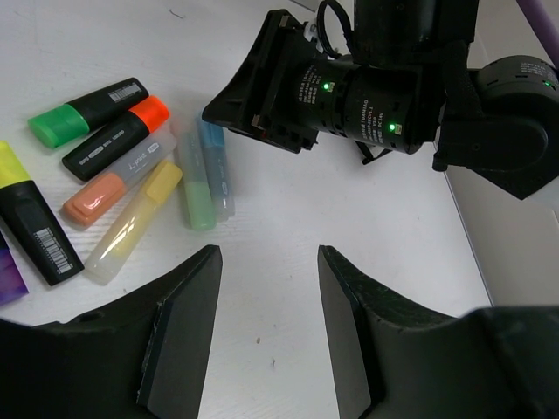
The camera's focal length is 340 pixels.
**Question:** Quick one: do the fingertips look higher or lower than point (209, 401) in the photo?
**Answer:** The fingertips are higher in the photo.

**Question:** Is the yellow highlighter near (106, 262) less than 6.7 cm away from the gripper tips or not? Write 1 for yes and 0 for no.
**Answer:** 0

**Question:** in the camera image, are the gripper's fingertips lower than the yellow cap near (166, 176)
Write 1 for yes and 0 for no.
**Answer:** 1.

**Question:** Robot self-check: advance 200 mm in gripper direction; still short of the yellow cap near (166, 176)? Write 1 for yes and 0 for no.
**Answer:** 0

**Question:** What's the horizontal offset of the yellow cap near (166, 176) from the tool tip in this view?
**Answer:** Something like 9.6 cm to the left.

